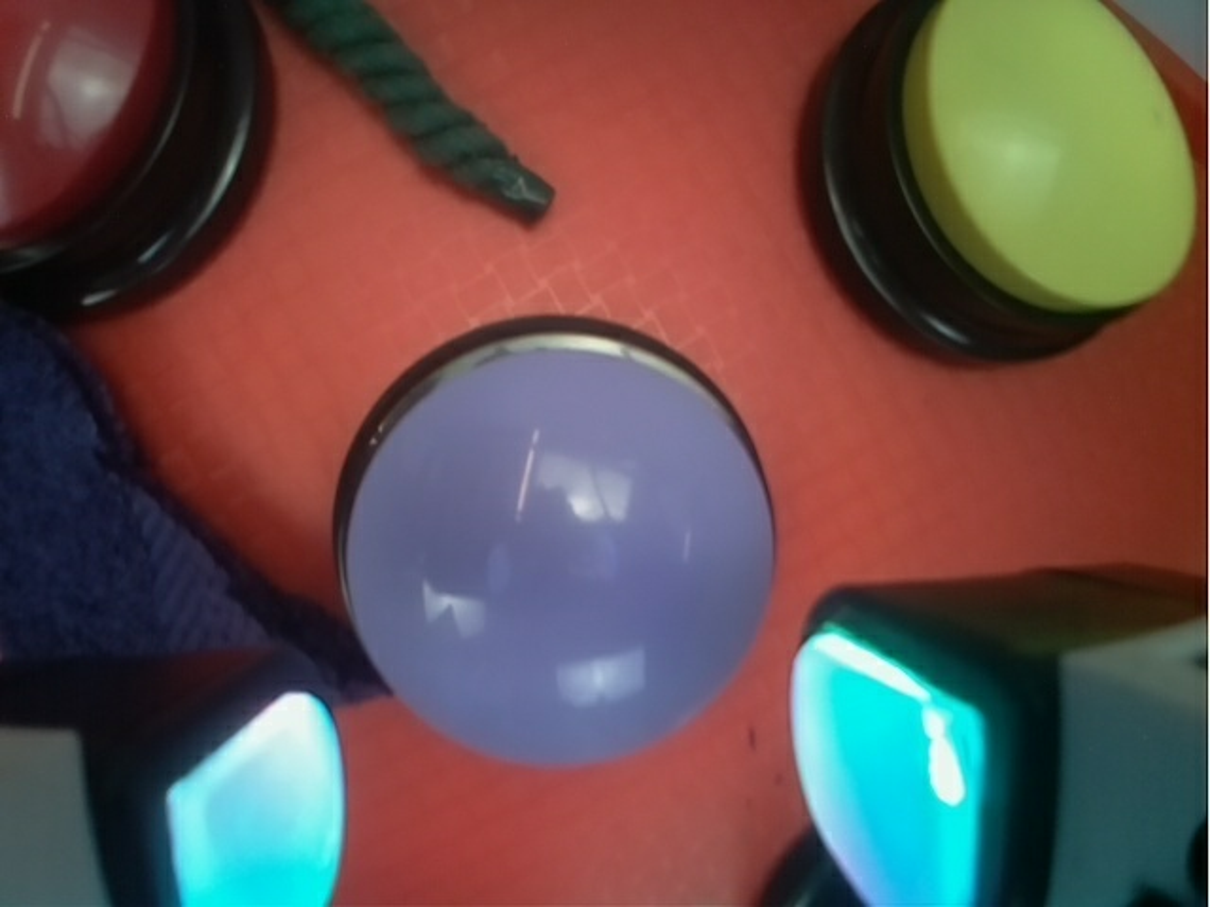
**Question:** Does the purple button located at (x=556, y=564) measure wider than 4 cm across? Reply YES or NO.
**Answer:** YES

